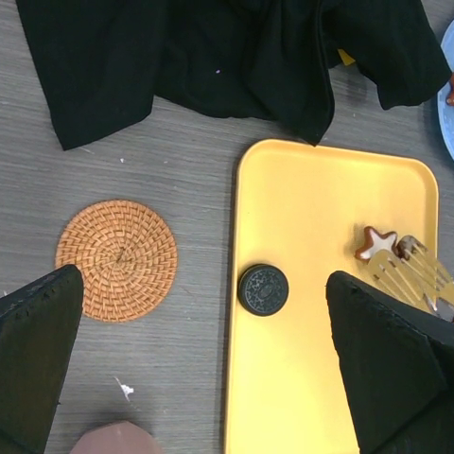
Q: Determine the 3D coordinates of the dark round biscuit in the camera frame, defined as x right, y forward, z up, and express them in inches.
A: (1.9, 14.0, -2.0)
Q: Where would the star cookie be in the camera's coordinate system (x right, y forward, z up)? Give x, y, z in inches.
A: (6.4, 15.5, -0.5)
